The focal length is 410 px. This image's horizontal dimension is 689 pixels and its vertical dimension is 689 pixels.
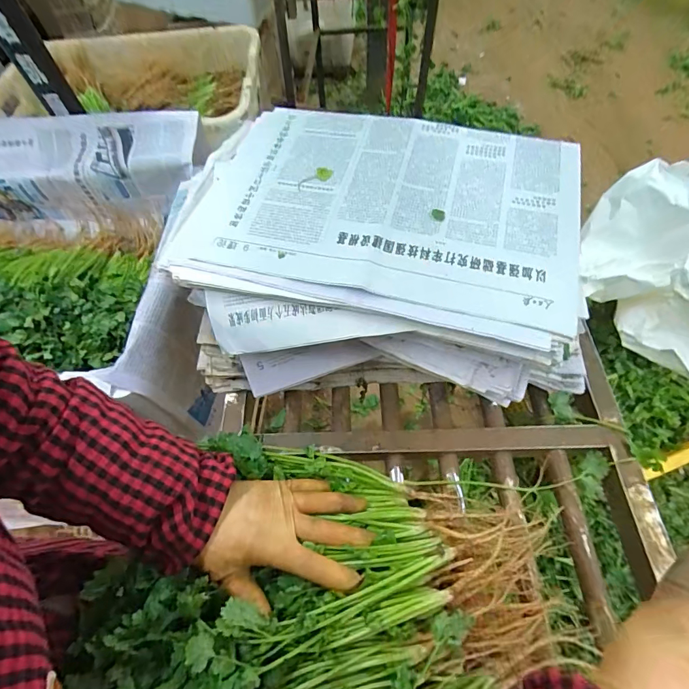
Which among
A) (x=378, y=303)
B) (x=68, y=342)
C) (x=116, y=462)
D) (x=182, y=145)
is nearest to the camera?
(x=116, y=462)

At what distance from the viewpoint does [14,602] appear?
0.231m

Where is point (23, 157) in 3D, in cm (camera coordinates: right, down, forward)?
(-56.9, -33.2, 72.7)

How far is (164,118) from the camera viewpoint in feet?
2.177

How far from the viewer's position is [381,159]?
48.3 cm

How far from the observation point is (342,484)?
1.397ft

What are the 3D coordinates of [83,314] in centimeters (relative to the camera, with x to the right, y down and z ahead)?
(-36.8, -4.3, 57.9)

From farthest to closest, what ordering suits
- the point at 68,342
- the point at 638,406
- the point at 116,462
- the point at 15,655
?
1. the point at 638,406
2. the point at 68,342
3. the point at 116,462
4. the point at 15,655

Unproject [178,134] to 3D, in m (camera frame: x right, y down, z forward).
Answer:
(-0.271, -0.342, 0.670)

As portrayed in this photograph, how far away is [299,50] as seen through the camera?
1610 millimetres

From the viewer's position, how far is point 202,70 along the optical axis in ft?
3.558

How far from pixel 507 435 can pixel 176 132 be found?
670mm

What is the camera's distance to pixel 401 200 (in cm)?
45.0

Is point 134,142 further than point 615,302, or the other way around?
point 615,302

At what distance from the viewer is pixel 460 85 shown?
2.130m

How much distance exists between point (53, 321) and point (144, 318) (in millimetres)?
137

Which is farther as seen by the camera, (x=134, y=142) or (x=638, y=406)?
(x=638, y=406)

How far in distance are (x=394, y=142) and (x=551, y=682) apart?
509mm

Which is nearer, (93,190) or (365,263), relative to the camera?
(365,263)

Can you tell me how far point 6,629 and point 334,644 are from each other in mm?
208

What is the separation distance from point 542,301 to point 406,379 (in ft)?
0.567

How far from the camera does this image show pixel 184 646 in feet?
0.935

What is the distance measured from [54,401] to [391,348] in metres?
0.296
